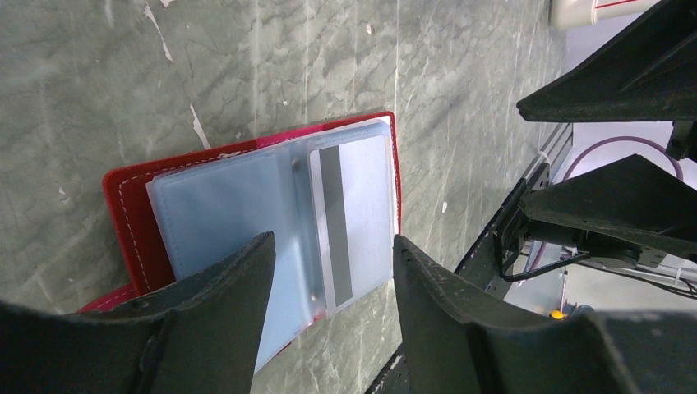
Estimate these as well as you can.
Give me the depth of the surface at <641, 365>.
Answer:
3.1 centimeters.
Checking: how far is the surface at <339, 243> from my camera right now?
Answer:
18.4 centimeters.
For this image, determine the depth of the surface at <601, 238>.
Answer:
39.0 centimeters.
